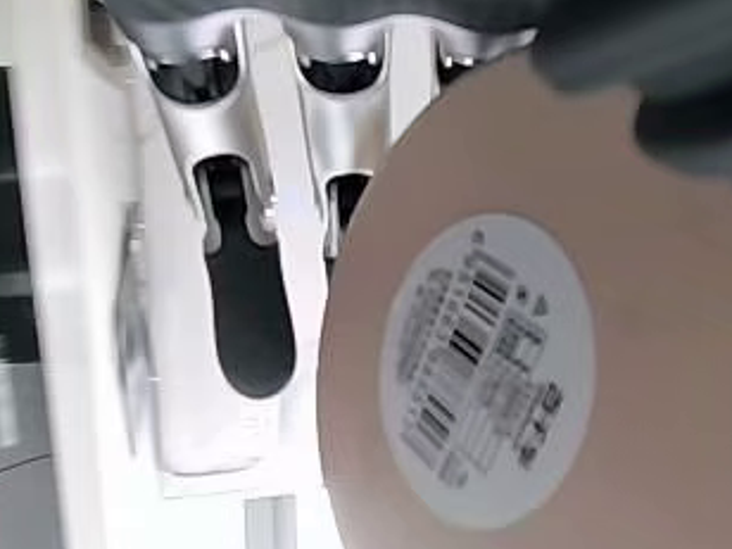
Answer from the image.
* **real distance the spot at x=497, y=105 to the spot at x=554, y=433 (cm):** 4.4
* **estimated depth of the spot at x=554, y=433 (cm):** 9.2
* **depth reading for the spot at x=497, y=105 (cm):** 10.0
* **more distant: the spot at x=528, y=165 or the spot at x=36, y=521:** spot at x=36, y=521
